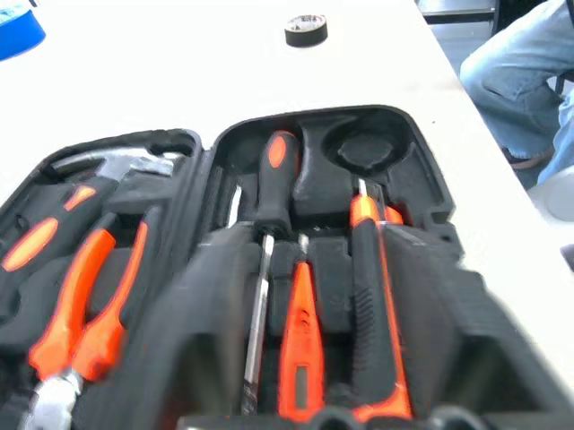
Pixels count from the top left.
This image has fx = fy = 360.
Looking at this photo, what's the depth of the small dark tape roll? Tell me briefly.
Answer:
It's about 391 mm away.
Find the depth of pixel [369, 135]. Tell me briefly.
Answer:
It's about 248 mm away.
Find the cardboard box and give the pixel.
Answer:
I can't spot any cardboard box.
